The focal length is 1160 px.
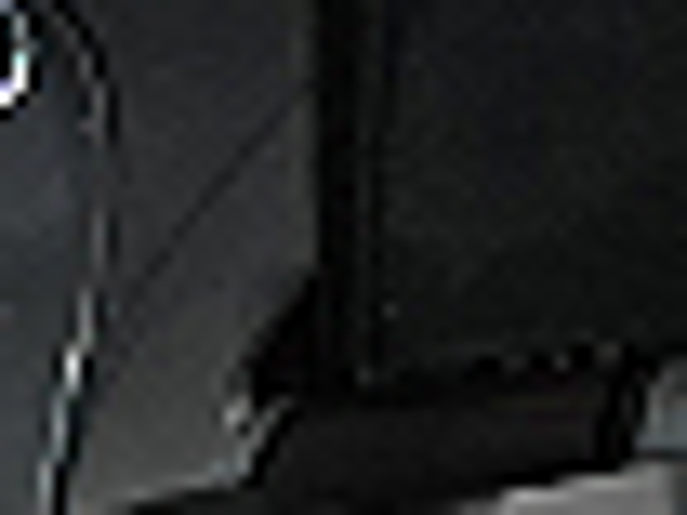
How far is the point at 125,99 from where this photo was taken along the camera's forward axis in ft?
1.844

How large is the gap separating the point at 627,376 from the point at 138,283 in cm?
26.4

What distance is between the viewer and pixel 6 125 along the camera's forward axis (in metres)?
0.600

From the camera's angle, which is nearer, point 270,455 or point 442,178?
point 270,455

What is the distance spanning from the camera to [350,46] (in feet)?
1.734

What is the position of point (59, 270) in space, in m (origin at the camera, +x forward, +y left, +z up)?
(0.568, 0.127, -0.008)

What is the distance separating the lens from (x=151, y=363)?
0.529 meters

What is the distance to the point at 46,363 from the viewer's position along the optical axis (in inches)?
22.13

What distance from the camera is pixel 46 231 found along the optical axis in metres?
0.576

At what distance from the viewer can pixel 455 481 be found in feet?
1.109

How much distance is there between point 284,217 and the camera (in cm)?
50.4

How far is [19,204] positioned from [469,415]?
305mm

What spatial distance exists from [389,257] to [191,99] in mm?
118

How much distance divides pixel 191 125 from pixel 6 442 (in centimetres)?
17.1

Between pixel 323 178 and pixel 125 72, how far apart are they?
0.120m

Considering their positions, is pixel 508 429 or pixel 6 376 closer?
pixel 508 429

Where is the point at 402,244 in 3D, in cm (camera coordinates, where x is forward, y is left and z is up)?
(50.1, -2.7, 0.5)

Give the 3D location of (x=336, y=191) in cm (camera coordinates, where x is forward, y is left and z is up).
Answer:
(50.5, 0.1, 2.8)

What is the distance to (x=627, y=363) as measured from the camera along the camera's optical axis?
1.164 feet

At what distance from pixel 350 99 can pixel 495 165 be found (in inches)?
2.94
